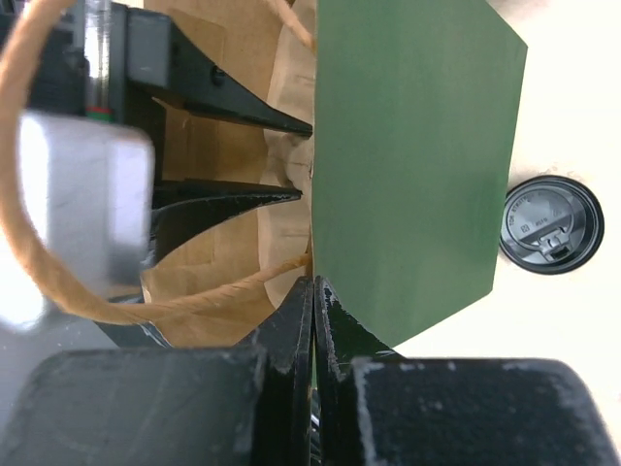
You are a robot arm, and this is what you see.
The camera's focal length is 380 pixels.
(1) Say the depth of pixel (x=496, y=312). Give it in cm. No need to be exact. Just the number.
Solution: 41
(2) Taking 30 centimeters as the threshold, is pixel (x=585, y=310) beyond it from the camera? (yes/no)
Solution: yes
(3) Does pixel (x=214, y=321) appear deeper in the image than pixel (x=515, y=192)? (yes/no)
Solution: no
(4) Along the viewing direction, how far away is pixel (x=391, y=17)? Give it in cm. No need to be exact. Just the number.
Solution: 16
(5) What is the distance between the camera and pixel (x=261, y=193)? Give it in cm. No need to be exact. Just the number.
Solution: 20
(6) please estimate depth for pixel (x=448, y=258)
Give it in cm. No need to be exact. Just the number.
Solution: 25
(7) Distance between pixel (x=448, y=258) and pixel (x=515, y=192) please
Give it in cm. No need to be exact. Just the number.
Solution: 18
